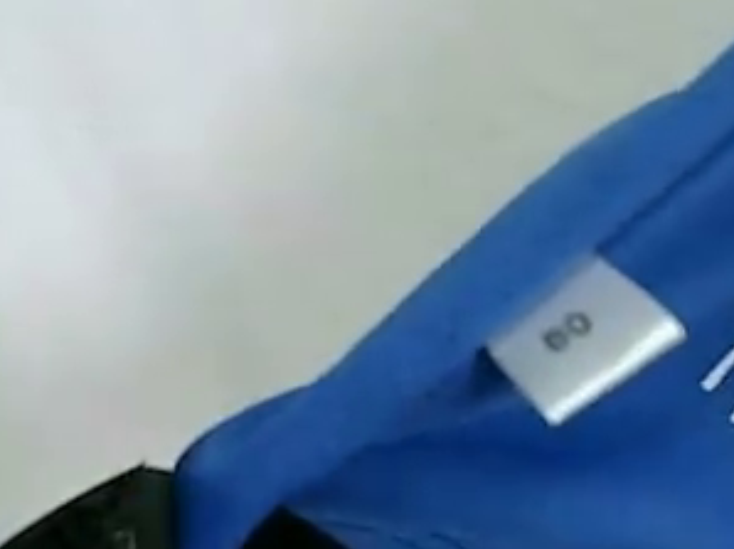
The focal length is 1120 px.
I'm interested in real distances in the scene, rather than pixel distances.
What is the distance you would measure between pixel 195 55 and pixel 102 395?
9.2 centimetres

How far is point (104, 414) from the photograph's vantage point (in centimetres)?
28.9

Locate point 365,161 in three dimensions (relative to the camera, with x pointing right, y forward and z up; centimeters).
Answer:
(0.0, 27.9, 2.8)

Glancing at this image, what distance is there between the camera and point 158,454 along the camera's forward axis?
0.286 m

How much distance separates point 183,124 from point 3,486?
10.9 cm

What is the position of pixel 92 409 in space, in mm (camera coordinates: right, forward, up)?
(-73, 290, -36)

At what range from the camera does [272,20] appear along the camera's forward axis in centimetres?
28.4

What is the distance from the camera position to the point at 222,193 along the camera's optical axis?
0.286 metres

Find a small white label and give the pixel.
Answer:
[582,340]

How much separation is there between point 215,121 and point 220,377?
0.216 feet

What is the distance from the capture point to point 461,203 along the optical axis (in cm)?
27.4

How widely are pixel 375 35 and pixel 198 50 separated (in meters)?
0.046

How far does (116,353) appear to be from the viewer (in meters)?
0.290

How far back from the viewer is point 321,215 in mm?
281

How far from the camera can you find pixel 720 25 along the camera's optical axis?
26.2cm
